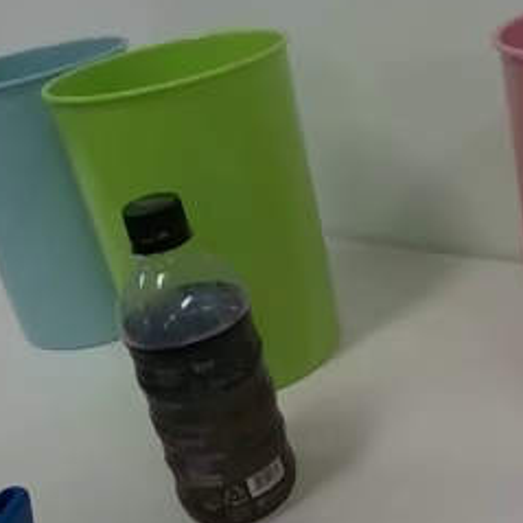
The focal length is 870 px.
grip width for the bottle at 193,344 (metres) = 0.06
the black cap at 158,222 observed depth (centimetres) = 41
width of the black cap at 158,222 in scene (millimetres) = 29
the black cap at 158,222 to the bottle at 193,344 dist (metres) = 0.06
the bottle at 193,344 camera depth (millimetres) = 425
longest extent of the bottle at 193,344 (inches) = 7
